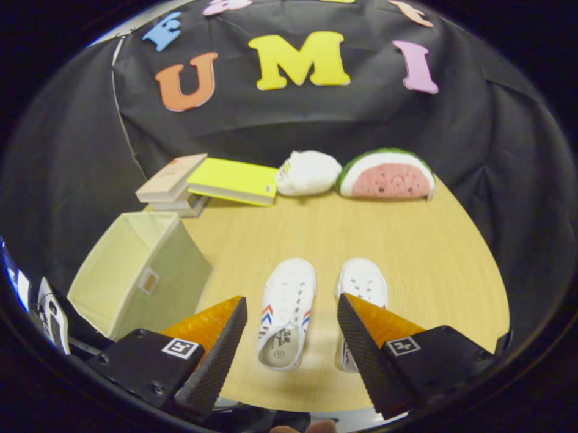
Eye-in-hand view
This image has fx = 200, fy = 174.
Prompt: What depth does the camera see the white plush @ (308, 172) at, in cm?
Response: 51.8 cm, roughly.

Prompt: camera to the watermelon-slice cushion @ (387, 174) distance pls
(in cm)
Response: It's roughly 46.0 cm from the lens.

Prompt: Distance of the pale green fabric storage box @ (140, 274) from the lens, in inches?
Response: Depth: 8.0 in.

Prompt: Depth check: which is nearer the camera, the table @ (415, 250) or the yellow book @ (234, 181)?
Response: The table is nearer the lens.

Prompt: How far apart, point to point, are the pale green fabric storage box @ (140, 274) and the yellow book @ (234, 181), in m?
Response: About 0.399 m, straight-line.

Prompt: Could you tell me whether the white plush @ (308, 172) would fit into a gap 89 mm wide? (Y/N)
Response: N

